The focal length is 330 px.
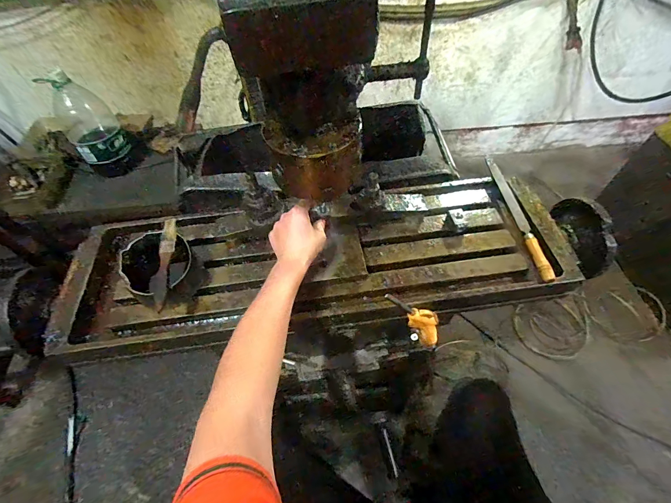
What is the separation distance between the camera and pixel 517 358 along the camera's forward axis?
53.04 inches

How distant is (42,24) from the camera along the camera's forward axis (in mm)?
1289

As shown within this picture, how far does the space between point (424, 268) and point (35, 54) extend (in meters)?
1.846

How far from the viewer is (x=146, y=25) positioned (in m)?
1.297

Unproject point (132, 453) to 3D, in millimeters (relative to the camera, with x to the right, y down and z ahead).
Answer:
(-727, 725, 1195)

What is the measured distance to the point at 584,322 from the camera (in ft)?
4.335

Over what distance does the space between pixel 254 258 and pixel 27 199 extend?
1273 mm

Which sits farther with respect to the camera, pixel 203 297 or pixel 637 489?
pixel 637 489

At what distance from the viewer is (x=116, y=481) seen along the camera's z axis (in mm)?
1189

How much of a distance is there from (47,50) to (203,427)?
182.5 centimetres

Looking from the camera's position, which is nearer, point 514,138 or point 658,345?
point 658,345

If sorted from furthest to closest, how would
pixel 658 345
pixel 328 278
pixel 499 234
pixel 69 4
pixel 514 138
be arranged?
1. pixel 514 138
2. pixel 658 345
3. pixel 69 4
4. pixel 499 234
5. pixel 328 278

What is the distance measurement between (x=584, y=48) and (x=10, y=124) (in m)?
2.618

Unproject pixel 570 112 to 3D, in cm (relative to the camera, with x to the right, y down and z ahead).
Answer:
(126.8, -74.9, 179.7)

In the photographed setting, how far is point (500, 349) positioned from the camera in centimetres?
137.5

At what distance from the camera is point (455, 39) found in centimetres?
145.4

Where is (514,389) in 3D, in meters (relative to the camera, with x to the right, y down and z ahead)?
(0.716, 0.552, 1.329)

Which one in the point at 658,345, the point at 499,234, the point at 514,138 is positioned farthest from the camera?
the point at 514,138

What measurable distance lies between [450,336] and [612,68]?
155.0 centimetres

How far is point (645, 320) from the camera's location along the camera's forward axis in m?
1.390

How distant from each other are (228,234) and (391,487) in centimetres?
50.6

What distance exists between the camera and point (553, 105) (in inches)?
69.81

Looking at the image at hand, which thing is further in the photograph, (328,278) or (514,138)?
(514,138)
